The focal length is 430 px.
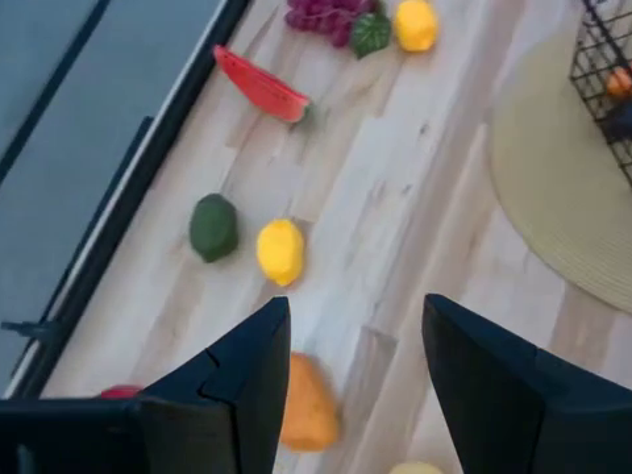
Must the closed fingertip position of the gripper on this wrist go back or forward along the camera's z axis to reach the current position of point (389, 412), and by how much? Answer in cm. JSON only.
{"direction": "forward", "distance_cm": 30.4}

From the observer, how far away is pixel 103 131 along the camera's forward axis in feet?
5.71

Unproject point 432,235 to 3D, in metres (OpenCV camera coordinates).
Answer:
(0.125, -0.002, 0.458)

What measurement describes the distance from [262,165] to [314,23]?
20.3 centimetres

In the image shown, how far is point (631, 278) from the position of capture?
403 mm

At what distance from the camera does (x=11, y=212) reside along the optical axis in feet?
5.64

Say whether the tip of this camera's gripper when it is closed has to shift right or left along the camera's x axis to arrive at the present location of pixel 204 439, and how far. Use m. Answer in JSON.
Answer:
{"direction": "left", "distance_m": 0.023}

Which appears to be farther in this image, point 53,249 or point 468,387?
point 53,249

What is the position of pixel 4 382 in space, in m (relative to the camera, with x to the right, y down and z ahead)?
(-1.107, 0.517, 1.493)

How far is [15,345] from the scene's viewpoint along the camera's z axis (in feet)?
5.02

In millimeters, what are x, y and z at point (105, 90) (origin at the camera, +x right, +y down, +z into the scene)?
(-893, -624, 1807)

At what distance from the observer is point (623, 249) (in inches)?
16.24

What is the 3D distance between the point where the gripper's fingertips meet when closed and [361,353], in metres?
0.34

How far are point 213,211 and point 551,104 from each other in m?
0.39

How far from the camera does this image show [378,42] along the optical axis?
1.750 feet

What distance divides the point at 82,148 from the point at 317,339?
65.87 inches

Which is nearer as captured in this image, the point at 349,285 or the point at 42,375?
the point at 349,285

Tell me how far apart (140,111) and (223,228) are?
148.9 centimetres

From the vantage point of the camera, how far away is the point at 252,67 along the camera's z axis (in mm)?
495

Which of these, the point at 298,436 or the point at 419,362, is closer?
the point at 298,436

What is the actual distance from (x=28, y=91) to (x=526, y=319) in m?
2.24

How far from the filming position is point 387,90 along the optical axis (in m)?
0.52

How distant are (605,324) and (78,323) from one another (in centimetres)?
57.3

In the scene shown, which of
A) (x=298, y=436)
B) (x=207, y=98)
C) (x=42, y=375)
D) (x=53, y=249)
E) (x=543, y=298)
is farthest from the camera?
(x=53, y=249)

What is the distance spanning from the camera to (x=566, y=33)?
497 mm

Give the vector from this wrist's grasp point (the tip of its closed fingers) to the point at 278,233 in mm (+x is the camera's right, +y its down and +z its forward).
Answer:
(-49, -24, 339)

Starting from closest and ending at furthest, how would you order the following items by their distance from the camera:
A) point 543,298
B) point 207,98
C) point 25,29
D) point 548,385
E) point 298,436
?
1. point 548,385
2. point 298,436
3. point 543,298
4. point 207,98
5. point 25,29
